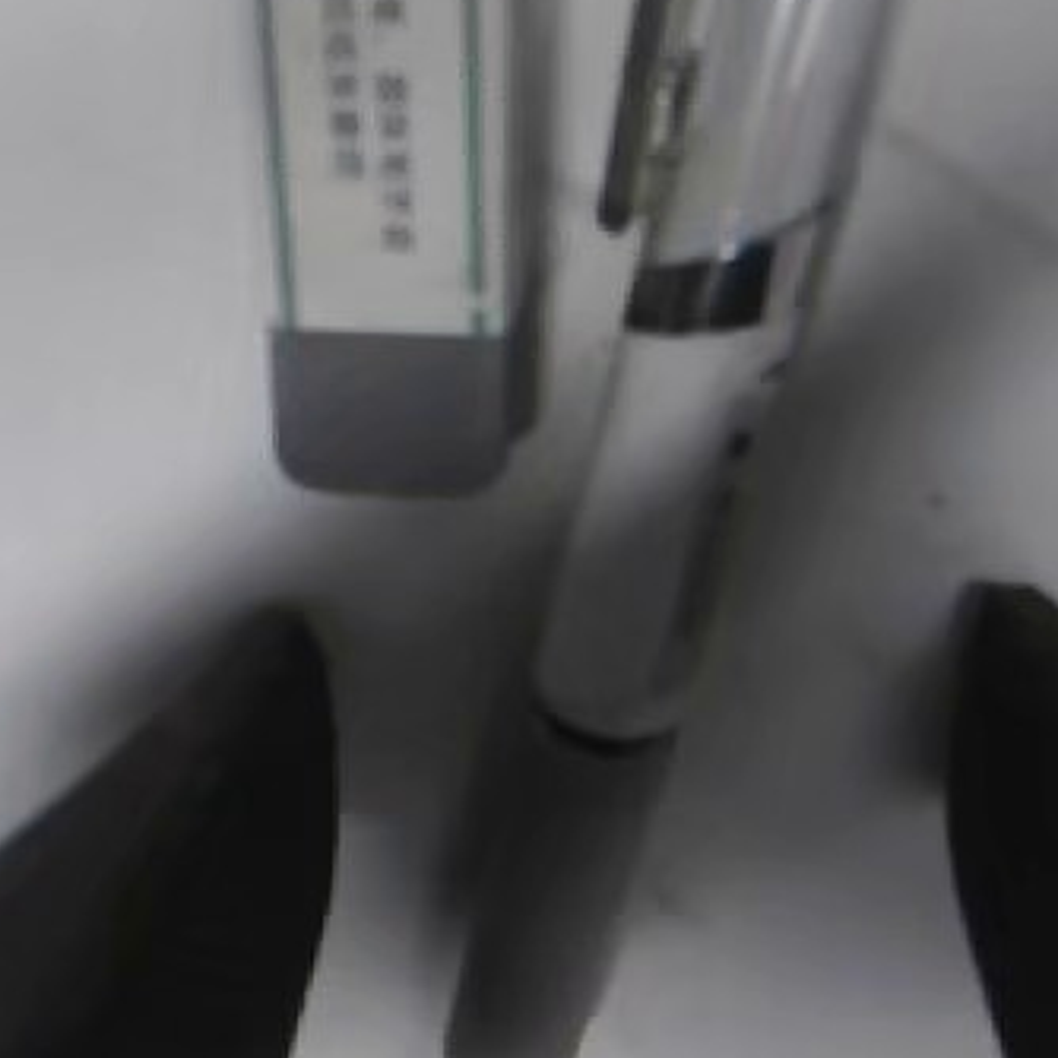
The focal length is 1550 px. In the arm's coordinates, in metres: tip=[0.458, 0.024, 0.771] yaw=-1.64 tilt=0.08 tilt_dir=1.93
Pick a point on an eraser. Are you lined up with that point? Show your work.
Eraser: pixel (381, 80)
Where the gripper would land: (648, 727)
Gap right in the image ≈ -0.016 m
Gap up in the image ≈ 0.053 m
Image right, in the arm's axes = (cos(yaw), sin(yaw)) = (cos(-1.64), sin(-1.64)) = (-0.069, -0.998)
Image up, in the arm's axes = (-sin(yaw), cos(yaw)) = (0.998, -0.069)
Move = gap right × image right + gap up × image up = -0.016 × (-0.069, -0.998) + 0.053 × (0.998, -0.069) = (0.054, 0.012) m
Target = tip + move = (0.458, 0.024) + (0.054, 0.012) = (0.512, 0.036) m
Distance to move = √(0.054² + 0.012²) = 0.055 m
Lined up (within 0.02 m)? 0.055 ≥ 0.02, so no
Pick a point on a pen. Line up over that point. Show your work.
Pen: pixel (660, 524)
Where the gripper would land: (648, 727)
Gap right in the image ≈ 0.001 m
Gap up in the image ≈ 0.022 m
Image right, in the arm's axes = (cos(yaw), sin(yaw)) = (cos(-1.64), sin(-1.64)) = (-0.069, -0.998)
Image up, in the arm's axes = (-sin(yaw), cos(yaw)) = (0.998, -0.069)
Move = gap right × image right + gap up × image up = 0.001 × (-0.069, -0.998) + 0.022 × (0.998, -0.069) = (0.022, -0.003) m
Target = tip + move = (0.458, 0.024) + (0.022, -0.003) = (0.480, 0.021) m
Distance to move = √(0.022² + (-0.003)²) = 0.022 m
Lined up already (within 0.02 m)? 0.022 ≥ 0.02, so no
